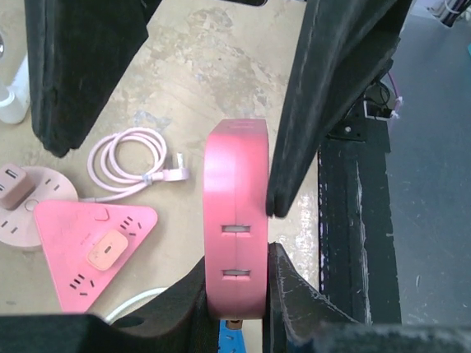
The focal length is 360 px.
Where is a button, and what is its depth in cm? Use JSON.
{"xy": [100, 213], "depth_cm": 41.5}
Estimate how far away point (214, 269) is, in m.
0.09
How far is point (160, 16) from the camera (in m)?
0.64
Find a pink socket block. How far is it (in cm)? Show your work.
Position in the image: (236, 155)
Endpoints: (204, 219), (267, 219)
Apparent size = 267 - 204 = 63 px
Real size ≈ 1.5 cm
Distance from the camera = focal length · real size / apparent size = 360 · 1.5 / 63 = 8.6 cm
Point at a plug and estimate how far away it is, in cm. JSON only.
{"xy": [8, 188], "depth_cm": 37.5}
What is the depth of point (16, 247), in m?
0.43
